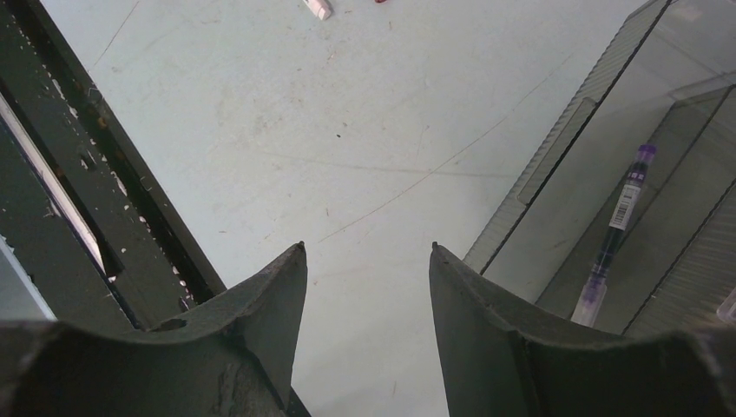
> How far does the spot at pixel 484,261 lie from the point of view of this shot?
22.5 cm
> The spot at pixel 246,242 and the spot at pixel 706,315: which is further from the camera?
The spot at pixel 246,242
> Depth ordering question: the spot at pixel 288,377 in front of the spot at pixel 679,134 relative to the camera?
Yep
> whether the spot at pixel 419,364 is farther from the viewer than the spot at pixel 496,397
Yep
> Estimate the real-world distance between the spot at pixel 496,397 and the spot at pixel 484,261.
15.9 cm
